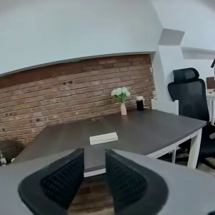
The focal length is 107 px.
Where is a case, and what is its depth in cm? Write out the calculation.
Location: (103, 138)
Endpoints: (89, 141), (117, 136)
Size in the image = √((117 - 89)² + (141 - 136)²) = 28 px
Real size ≈ 16.6 cm
Distance = focal length · real size / size in the image = 107 · 16.6 / 28 = 63.4 cm
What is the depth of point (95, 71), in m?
1.20
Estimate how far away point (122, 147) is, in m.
0.51
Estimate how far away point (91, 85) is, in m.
1.19
